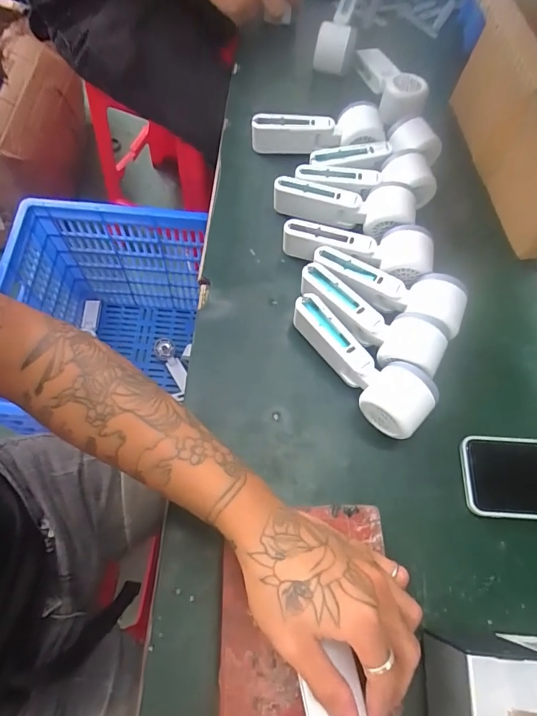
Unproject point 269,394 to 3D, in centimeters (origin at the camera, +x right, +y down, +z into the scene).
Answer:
(0.1, 3.8, 43.0)

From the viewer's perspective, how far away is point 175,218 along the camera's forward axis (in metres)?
0.92

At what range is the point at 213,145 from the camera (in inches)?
32.04

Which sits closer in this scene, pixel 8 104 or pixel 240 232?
pixel 240 232

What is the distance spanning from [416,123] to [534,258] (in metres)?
0.23

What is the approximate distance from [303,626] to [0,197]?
4.256 feet

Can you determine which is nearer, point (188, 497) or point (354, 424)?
point (188, 497)

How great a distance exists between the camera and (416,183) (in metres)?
0.50

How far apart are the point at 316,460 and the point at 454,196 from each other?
40.3cm

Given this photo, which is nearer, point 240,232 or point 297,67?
point 240,232

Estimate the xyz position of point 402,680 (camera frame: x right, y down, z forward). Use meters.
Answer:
(0.088, 0.212, 0.275)

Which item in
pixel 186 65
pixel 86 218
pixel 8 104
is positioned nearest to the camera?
pixel 186 65

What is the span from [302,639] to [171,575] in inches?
5.51

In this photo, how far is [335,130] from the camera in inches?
21.29

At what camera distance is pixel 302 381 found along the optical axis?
1.416 ft

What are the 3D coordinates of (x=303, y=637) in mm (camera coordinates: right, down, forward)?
(22, 175, 261)

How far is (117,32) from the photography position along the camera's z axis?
75.4 centimetres

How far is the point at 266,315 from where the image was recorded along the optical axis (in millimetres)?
461

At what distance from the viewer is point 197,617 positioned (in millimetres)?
349

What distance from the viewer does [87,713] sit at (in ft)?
1.44

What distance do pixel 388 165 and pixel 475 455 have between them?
34.7cm

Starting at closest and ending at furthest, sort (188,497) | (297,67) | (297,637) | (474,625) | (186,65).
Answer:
(297,637), (188,497), (474,625), (297,67), (186,65)

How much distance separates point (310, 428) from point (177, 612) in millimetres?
196
